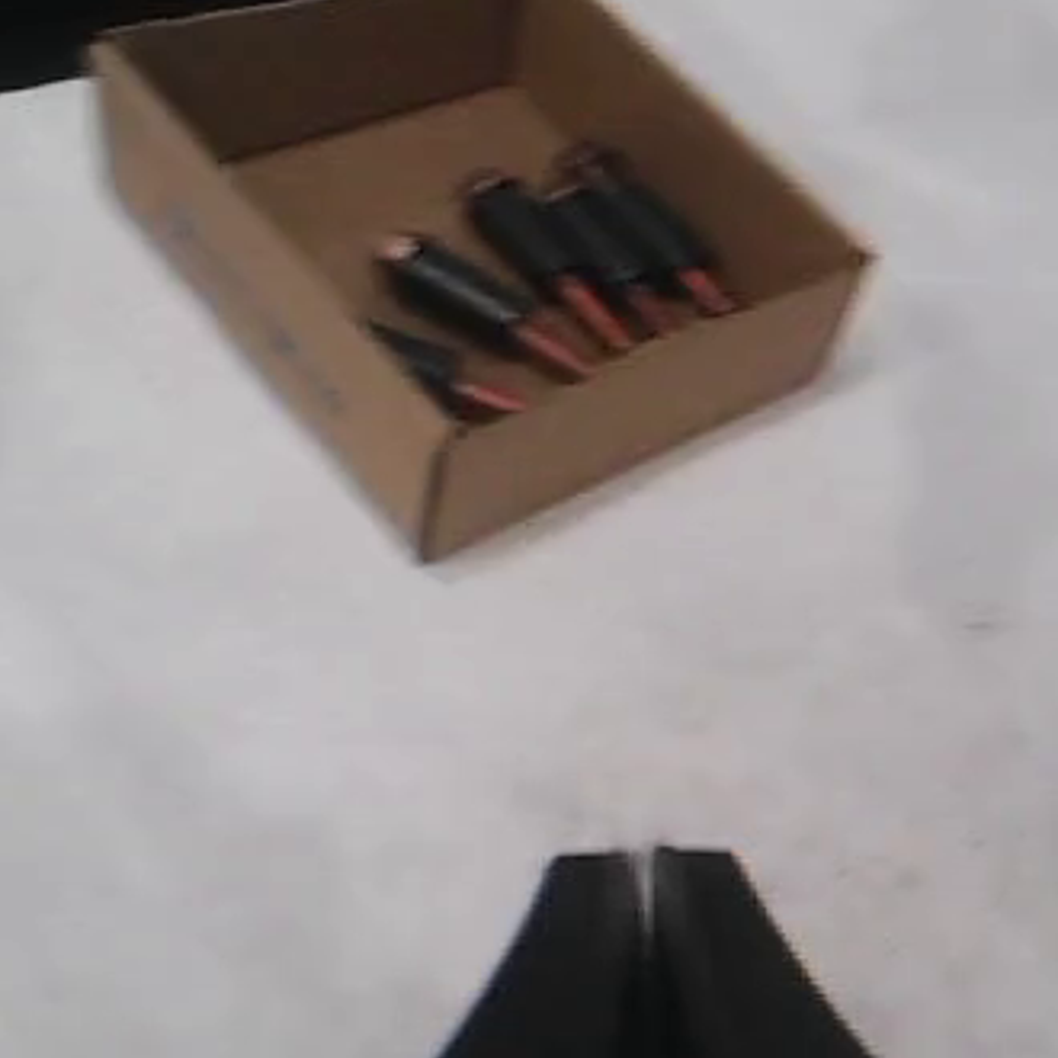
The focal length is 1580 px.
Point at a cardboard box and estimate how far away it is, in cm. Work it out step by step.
Position in the image: (296, 133)
Edge pixels: (296, 3), (675, 442)
Apparent size = √((675 − 296)² + (442 − 3)²) = 580 px
Actual size ≈ 16.0 cm
Depth = focal length × actual size ÷ apparent size = 1580 × 16.0 ÷ 580 = 43.6 cm
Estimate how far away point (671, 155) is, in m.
0.45
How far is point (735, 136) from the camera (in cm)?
43.5
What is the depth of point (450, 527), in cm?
38.1
